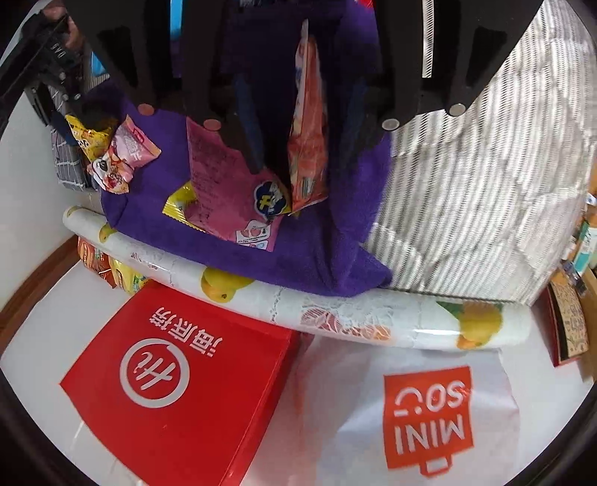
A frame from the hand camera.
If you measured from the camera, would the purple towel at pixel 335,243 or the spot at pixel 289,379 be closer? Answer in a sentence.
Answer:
Of the spot at pixel 289,379 and the purple towel at pixel 335,243, the one nearer the lens is the purple towel at pixel 335,243.
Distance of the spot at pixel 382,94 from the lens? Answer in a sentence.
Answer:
The z-distance from the camera to the spot at pixel 382,94 is 0.066 meters.
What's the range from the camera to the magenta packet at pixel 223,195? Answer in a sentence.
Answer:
The magenta packet at pixel 223,195 lies at roughly 0.138 meters from the camera.
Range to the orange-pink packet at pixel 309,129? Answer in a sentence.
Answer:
Measured from the camera, the orange-pink packet at pixel 309,129 is 0.120 meters away.
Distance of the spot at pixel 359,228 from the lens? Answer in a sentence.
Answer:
The camera is separated from the spot at pixel 359,228 by 0.141 meters.
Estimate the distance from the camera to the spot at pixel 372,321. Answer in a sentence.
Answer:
The distance from the camera to the spot at pixel 372,321 is 0.169 meters.
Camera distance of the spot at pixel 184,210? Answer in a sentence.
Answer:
The depth at the spot at pixel 184,210 is 0.165 meters.
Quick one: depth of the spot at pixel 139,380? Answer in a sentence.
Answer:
The distance from the camera to the spot at pixel 139,380 is 0.146 meters.
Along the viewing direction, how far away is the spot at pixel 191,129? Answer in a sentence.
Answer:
From the viewpoint of this photo, the spot at pixel 191,129 is 0.122 meters away.
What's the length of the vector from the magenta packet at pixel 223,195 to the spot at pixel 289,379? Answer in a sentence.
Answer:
Between the magenta packet at pixel 223,195 and the spot at pixel 289,379, the distance is 0.229 meters.
